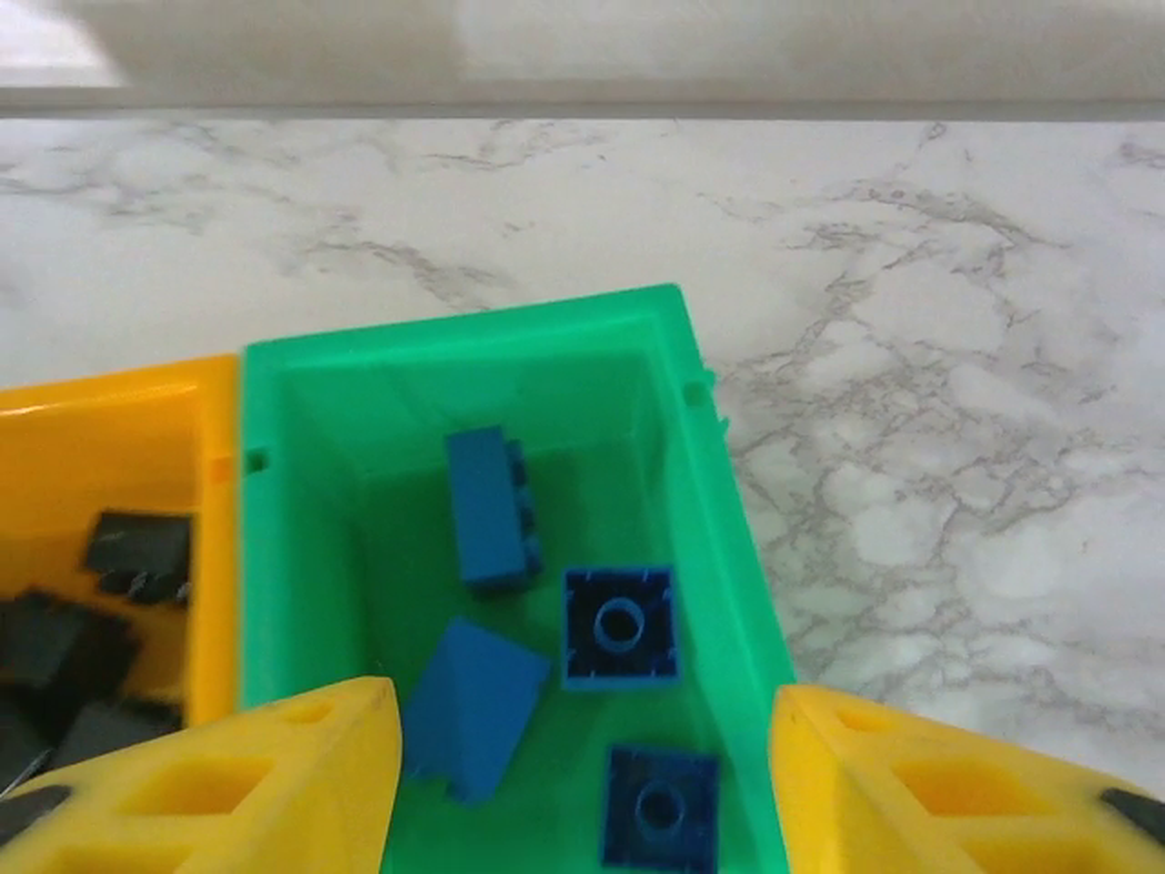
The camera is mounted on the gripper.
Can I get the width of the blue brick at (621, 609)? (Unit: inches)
about 1.2 in
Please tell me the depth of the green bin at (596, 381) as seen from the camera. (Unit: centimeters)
about 21.5 cm
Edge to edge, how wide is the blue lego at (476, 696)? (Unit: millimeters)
about 31 mm
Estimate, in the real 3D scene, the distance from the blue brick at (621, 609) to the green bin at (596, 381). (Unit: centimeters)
about 6.7 cm
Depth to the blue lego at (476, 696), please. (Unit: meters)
about 0.195 m
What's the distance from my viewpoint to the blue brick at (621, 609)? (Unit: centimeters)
about 19.9 cm
